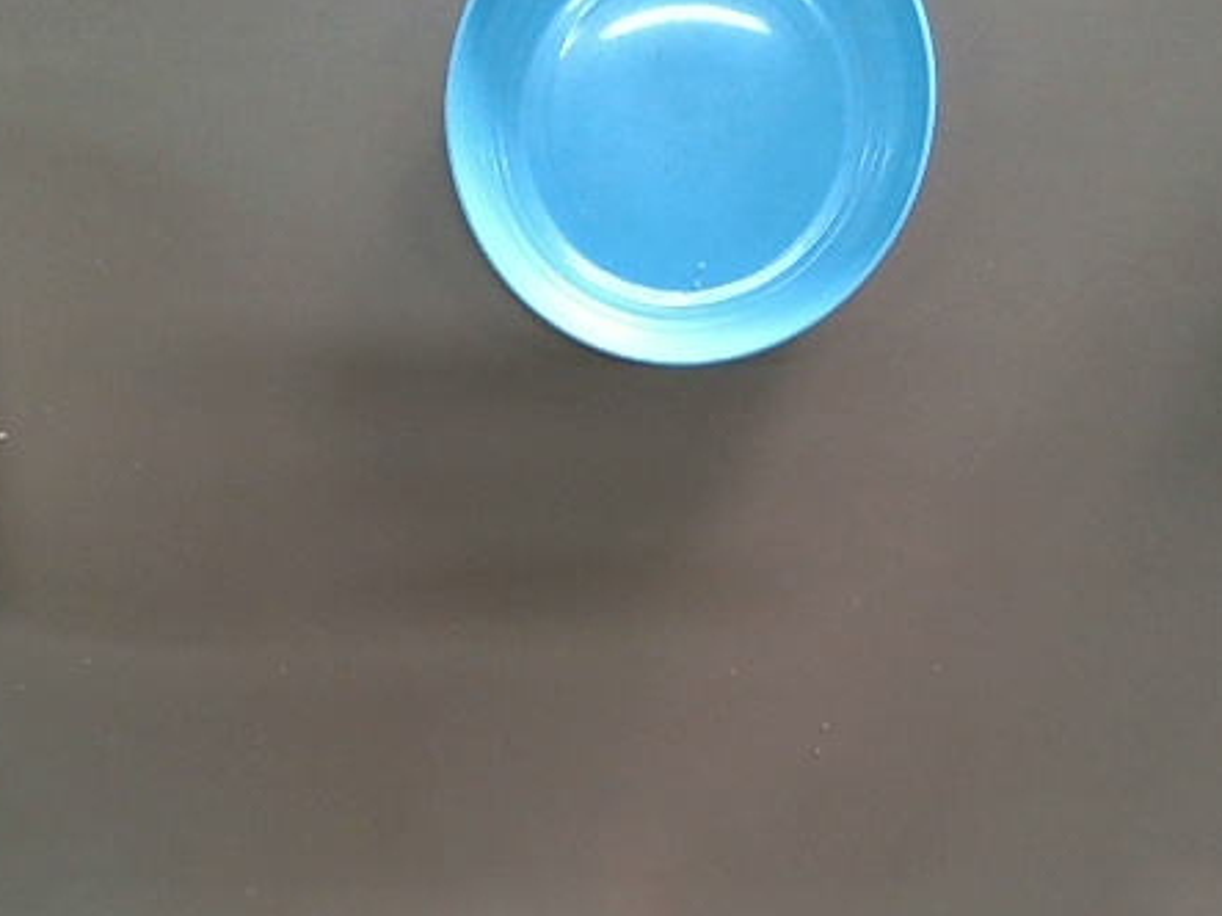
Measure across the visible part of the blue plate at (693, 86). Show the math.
Actual size ≈ 19.6 cm
Edges: (448, 135), (930, 135)
Size in the image = 930 − 448 = 482 px
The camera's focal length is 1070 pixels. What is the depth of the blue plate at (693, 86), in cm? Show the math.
Distance from the camera = focal length × actual size / size in the image = 1070 × 19.6 / 482 = 43.5 cm
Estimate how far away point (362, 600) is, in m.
0.547
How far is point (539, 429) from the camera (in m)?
0.510
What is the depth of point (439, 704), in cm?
57.2
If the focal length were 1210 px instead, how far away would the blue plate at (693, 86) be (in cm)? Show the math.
Distance from the camera = focal length × actual size / size in the image = 1210 × 19.6 / 482 = 49.2 cm
